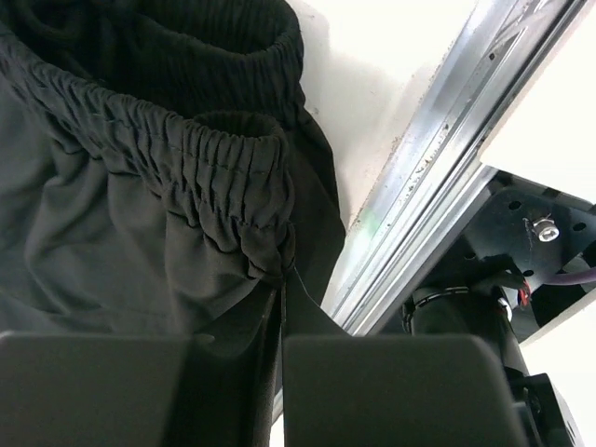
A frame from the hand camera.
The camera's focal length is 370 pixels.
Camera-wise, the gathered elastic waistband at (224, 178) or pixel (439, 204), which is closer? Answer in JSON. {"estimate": "gathered elastic waistband at (224, 178)"}
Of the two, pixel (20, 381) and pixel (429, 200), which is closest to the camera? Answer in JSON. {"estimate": "pixel (20, 381)"}
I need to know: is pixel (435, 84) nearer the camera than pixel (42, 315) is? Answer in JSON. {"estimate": true}
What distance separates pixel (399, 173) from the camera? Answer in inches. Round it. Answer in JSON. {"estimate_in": 8}
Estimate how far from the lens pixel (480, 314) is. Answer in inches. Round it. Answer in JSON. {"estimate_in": 8}
